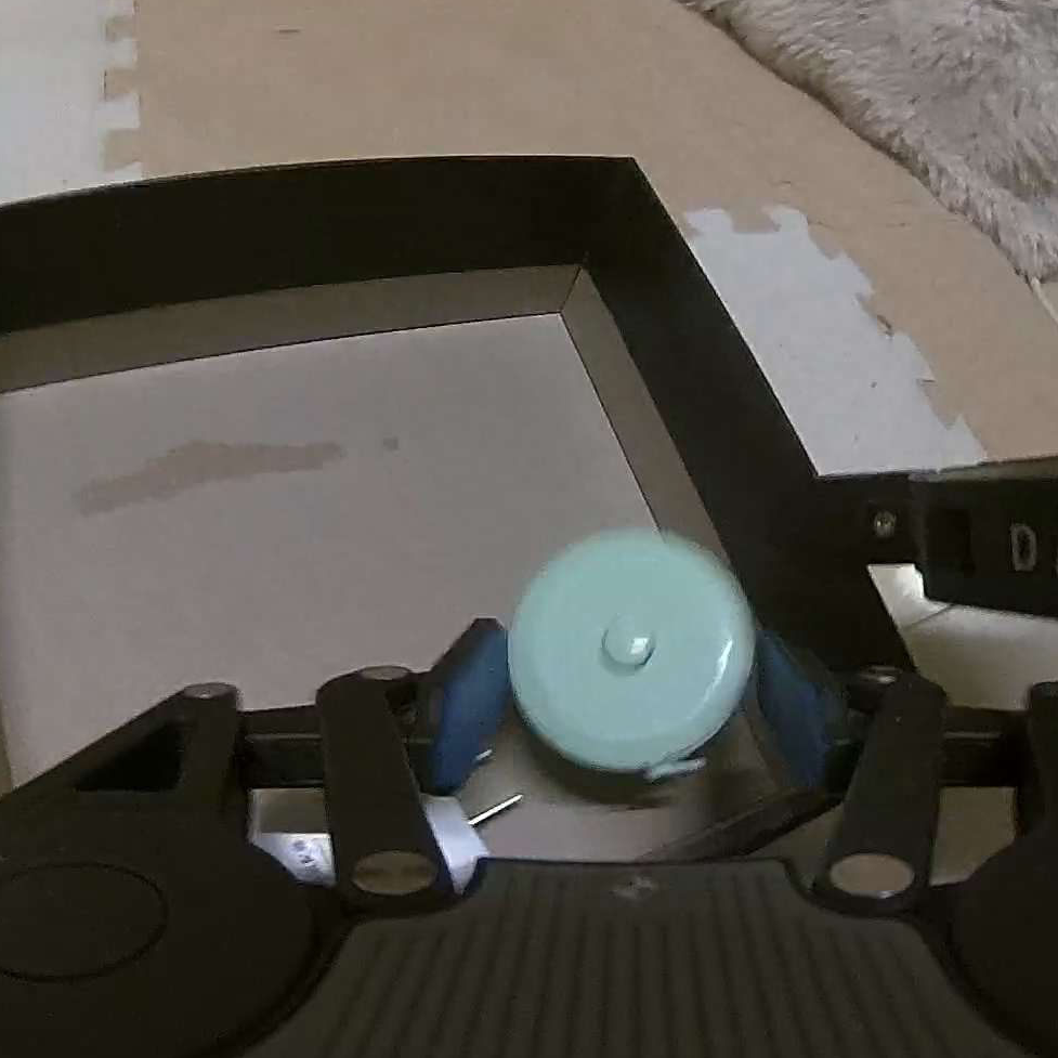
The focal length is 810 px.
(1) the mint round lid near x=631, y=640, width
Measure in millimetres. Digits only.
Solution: 43
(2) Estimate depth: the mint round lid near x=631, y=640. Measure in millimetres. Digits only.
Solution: 139
